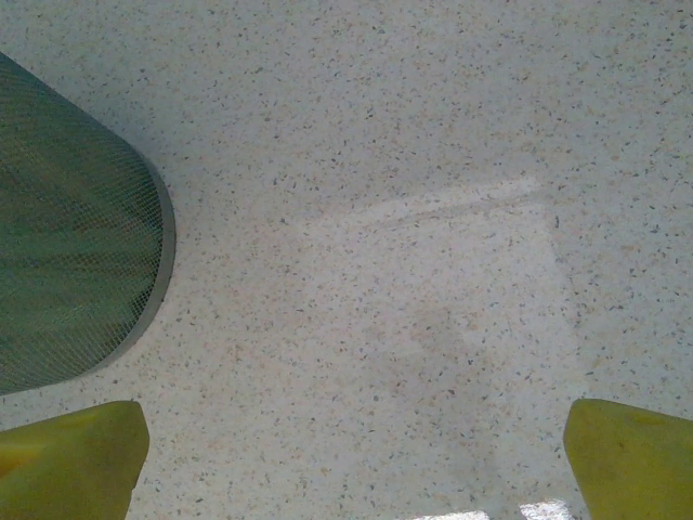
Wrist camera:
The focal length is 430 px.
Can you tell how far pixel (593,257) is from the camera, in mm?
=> 272
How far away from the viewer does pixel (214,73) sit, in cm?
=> 34.8
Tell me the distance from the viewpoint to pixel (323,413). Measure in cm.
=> 29.2
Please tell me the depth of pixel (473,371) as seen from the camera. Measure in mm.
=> 277
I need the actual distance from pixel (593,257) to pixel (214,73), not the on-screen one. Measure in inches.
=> 12.6
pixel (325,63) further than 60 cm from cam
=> Nope.
